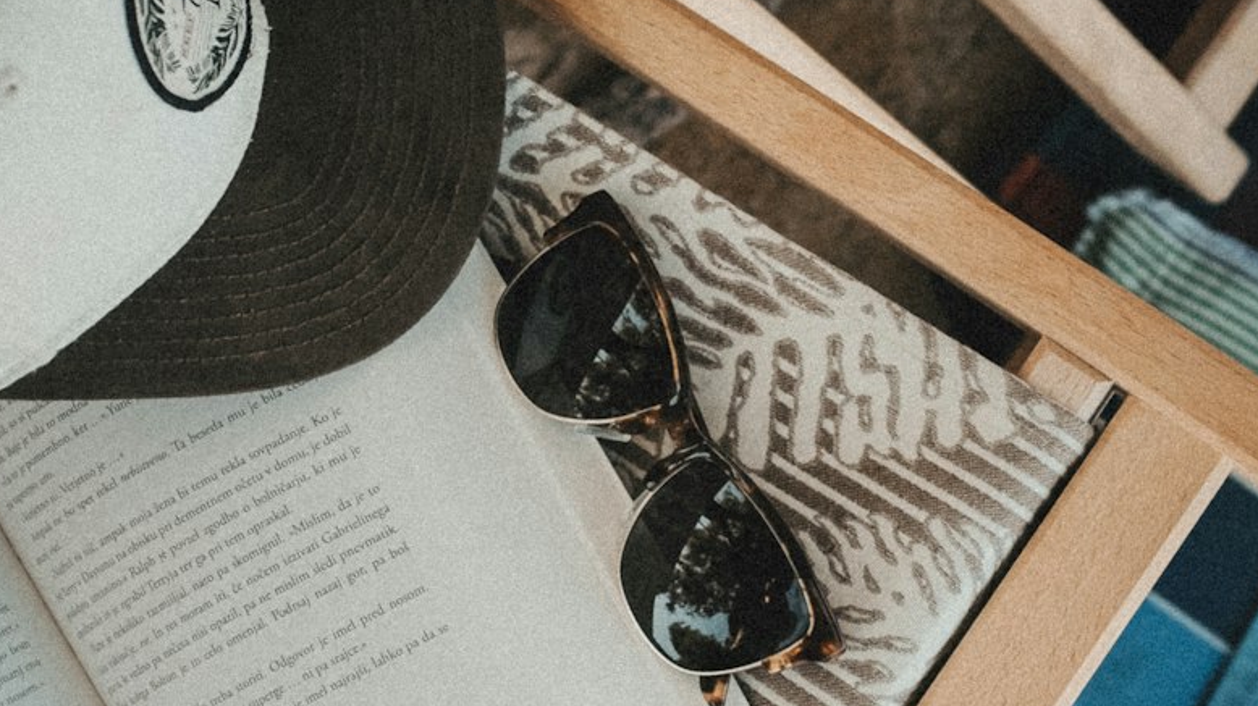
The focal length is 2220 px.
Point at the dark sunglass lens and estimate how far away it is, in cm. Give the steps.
Position in the image: (710, 572)
Edge pixels: (665, 474), (754, 664)
Size in pixels = √((754 − 665)² + (664 − 474)²) = 210 px
Real size ≈ 5.8 cm
Distance = focal length × real size ÷ size in pixels = 2220 × 5.8 ÷ 210 = 61.3 cm
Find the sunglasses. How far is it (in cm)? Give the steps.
Position in the image: (688, 490)
Edge pixels: (553, 228), (770, 669)
Size in pixels = √((770 − 553)² + (669 − 228)²) = 491 px
Real size ≈ 13.9 cm
Distance = focal length × real size ÷ size in pixels = 2220 × 13.9 ÷ 491 = 62.8 cm
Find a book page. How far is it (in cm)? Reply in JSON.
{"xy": [371, 650], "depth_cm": 63.0}
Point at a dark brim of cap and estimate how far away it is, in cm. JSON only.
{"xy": [330, 81], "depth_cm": 64.3}
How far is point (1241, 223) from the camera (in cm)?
94.4
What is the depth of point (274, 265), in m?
0.633
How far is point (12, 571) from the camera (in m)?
0.670
